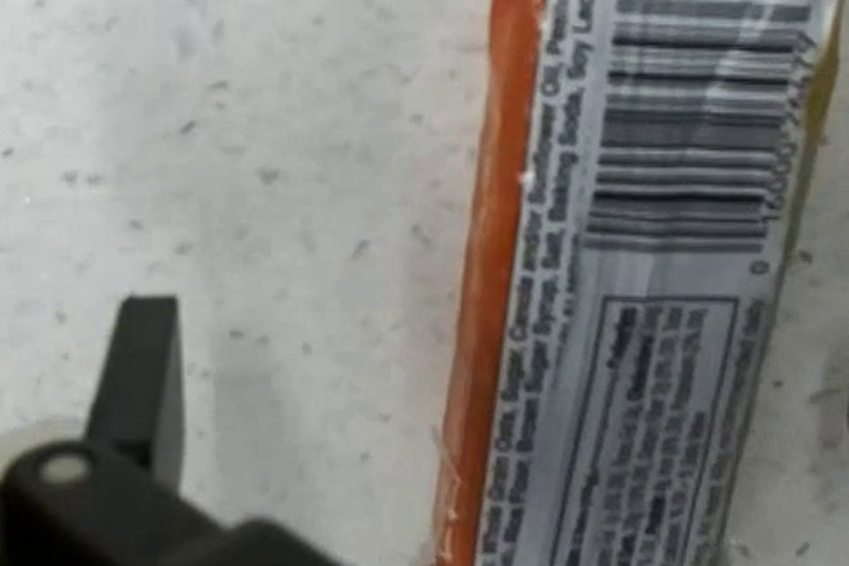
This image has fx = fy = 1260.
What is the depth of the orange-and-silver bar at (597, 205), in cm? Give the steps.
Real size ≈ 4.0 cm
Edge pixels: (473, 192), (795, 227)
Size in pixels = √((795 − 473)² + (227 − 192)²) = 324 px
Distance = focal length × real size ÷ size in pixels = 1260 × 4.0 ÷ 324 = 15.6 cm
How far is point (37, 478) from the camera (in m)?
0.110
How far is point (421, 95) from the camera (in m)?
0.178
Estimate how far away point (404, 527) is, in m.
0.202
